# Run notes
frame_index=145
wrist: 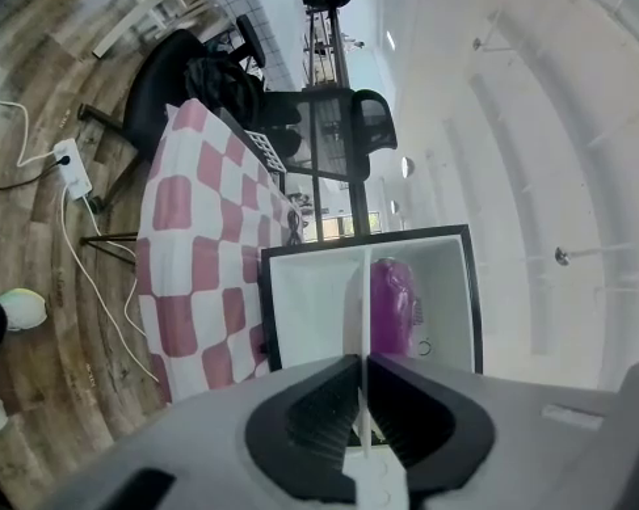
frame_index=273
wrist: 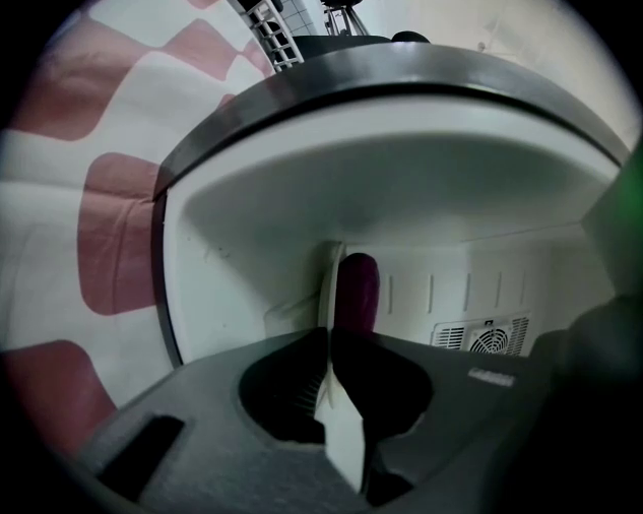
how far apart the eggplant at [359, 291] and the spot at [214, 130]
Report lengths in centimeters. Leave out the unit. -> 19.3
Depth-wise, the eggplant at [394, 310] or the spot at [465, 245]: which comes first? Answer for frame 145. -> eggplant at [394, 310]
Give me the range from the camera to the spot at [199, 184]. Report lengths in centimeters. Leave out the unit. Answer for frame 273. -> 3.6
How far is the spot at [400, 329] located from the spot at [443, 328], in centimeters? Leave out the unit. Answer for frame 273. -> 7.0
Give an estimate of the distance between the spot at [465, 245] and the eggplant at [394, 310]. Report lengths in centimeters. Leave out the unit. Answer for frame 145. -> 35.4
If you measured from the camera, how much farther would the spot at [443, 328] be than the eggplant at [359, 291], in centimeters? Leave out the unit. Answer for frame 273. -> 4.5
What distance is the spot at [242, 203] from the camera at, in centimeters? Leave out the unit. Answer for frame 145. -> 45.4
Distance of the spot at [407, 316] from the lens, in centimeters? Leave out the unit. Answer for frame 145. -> 13.0
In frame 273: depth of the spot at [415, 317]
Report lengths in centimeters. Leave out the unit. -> 20.6
